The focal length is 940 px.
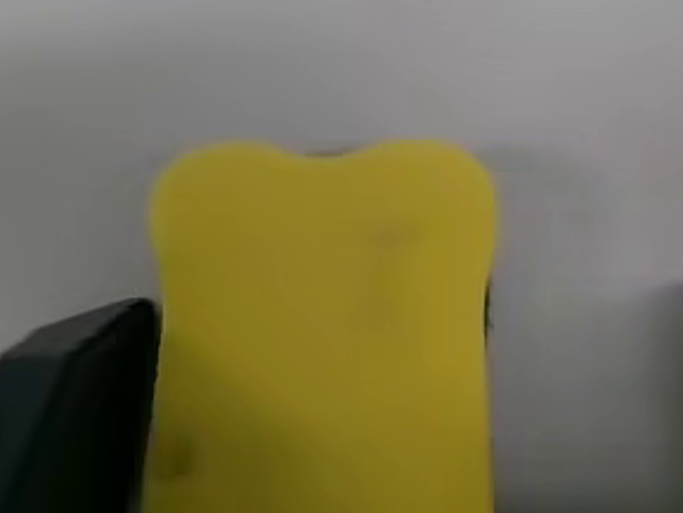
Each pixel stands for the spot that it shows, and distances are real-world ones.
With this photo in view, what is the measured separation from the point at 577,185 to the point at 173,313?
0.164 feet

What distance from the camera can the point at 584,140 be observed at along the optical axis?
11.1 centimetres

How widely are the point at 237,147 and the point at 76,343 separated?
0.027 meters

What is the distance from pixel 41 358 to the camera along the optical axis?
0.250ft

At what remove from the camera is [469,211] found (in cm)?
9.9

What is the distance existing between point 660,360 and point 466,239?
1.03 inches

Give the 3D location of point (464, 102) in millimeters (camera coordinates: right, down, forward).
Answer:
(15, -19, 114)

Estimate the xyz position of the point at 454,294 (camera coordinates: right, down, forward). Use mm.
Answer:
(11, 4, 92)

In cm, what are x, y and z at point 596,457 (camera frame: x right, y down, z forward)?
(2.7, 2.1, 9.8)

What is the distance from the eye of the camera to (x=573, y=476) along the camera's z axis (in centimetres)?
9.8

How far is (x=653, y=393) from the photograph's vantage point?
101 millimetres

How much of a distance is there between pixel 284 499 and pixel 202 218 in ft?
0.095

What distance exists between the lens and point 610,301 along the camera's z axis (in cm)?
10.5

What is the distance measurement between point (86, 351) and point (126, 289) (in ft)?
0.102

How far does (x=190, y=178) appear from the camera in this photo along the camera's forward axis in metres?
0.095

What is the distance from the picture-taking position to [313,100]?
0.116 metres

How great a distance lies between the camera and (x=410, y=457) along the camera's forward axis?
0.084 m

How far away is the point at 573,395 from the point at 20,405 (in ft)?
0.191
